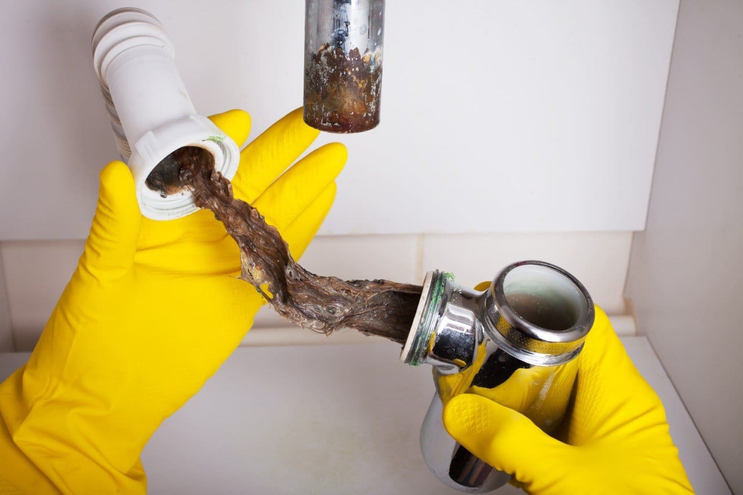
the yellow rubber glove at column 588, row 434 distance from lens (inches) ... 16.4
sensor-to-brown sludge at column 288, row 273 distance (inches) ... 16.5
the white plastic drain pipe at column 151, row 106 camera distance (inches) ... 14.9
the brown sludge at column 288, row 273 / the white plastic drain pipe at column 151, row 106 distance (inches) ... 3.9
nearer the camera, the surface at column 185, row 285 or the surface at column 497, row 228 ... surface at column 185, row 285
viewer distance to the surface at column 52, row 164 (inches) ... 20.5
sensor-to-surface at column 286, row 22 distance (inches) ... 19.5
